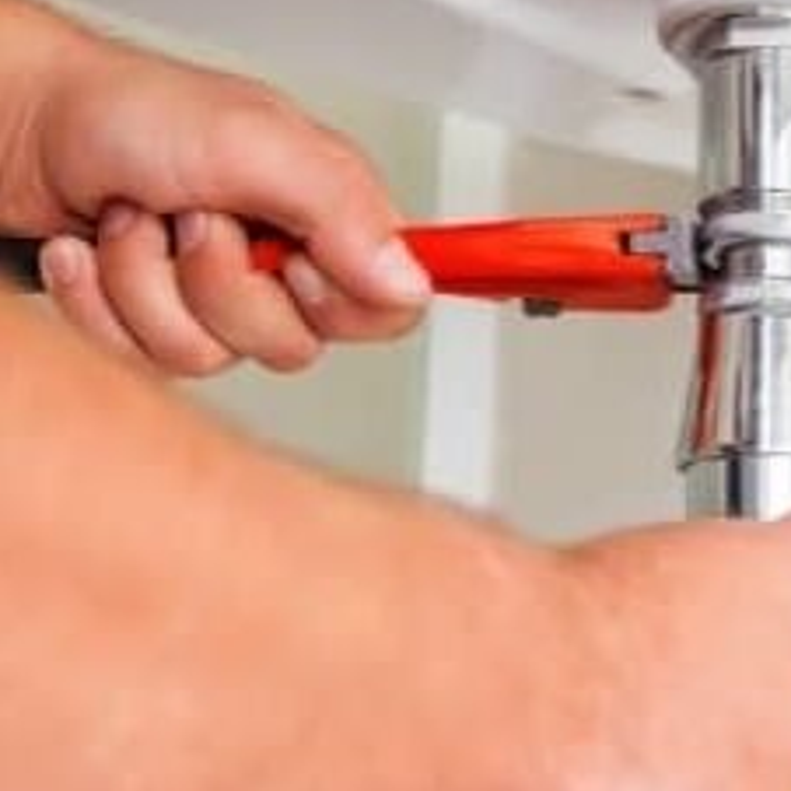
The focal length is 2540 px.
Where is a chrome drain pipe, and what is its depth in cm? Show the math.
Pixel: (768, 267)
Opposite edges: (768, 12), (768, 516)
Span in pixels = 516 − 12 = 504 px
True span ≈ 15.0 cm
Distance = focal length × true span ÷ span in pixels = 2540 × 15.0 ÷ 504 = 75.6 cm
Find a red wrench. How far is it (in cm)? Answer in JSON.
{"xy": [484, 260], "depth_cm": 76.9}
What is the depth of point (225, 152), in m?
0.783
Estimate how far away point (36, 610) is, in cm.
46.4
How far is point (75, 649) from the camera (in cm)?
46.8
